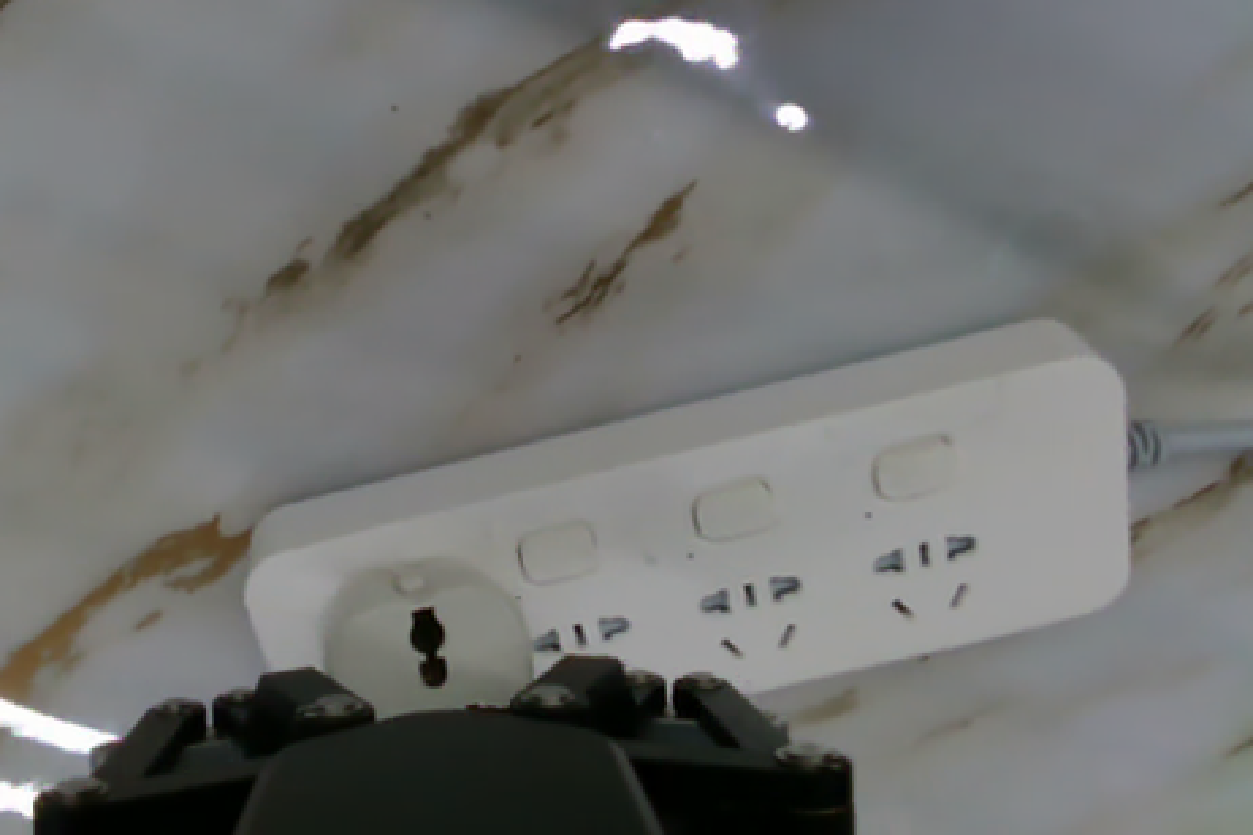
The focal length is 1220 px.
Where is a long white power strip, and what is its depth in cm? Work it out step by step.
Pixel: (809, 527)
Endpoints: (270, 659), (1124, 452)
Apparent span = sqrt((1124 - 270)^2 + (659 - 452)^2) = 879 px
True span ≈ 20.9 cm
Distance = focal length * true span / apparent span = 1220 * 20.9 / 879 = 29.0 cm
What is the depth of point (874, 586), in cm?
30.0
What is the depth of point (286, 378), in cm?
30.0
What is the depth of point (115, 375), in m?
0.30
